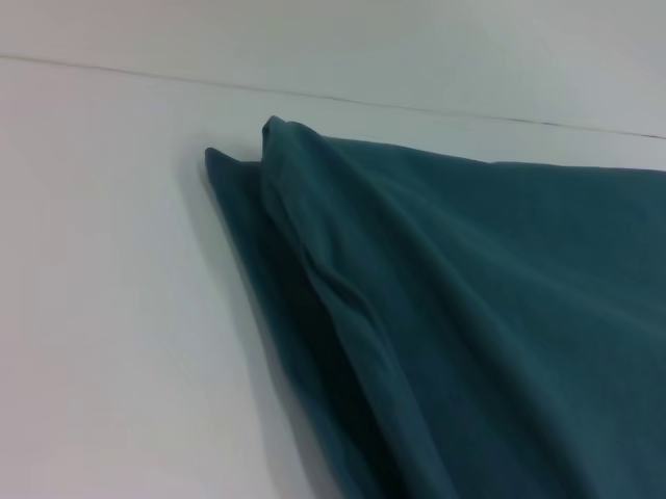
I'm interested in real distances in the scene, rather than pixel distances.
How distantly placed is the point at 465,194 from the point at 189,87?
160mm

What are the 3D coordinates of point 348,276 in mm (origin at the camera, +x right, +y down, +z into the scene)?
(8, 9, 249)

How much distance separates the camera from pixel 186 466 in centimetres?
20.2

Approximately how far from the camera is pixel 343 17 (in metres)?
0.47

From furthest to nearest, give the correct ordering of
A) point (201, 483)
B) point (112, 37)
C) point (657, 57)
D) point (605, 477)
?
point (657, 57)
point (112, 37)
point (605, 477)
point (201, 483)

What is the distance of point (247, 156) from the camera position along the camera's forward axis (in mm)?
321

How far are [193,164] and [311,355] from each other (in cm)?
11.5

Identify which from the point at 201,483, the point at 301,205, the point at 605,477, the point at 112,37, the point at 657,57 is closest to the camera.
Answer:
the point at 201,483

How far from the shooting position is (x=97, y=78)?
32.3 centimetres

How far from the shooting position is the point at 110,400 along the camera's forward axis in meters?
0.21

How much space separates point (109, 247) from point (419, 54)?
1.010 ft

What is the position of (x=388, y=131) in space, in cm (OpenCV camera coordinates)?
(3.8, -7.4, 38.5)

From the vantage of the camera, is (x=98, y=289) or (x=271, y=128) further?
(x=271, y=128)

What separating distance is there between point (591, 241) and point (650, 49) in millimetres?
432

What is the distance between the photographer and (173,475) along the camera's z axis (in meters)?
0.20

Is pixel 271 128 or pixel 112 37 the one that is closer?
pixel 271 128

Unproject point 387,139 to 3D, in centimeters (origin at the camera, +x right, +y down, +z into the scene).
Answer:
(3.6, -6.8, 37.8)

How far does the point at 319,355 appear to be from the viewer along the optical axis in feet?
0.81

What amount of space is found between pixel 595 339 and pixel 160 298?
0.627 feet

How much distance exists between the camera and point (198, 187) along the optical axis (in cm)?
29.3

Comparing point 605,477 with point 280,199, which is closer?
point 605,477

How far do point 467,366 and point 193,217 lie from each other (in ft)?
0.43

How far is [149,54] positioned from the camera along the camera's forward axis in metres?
0.35
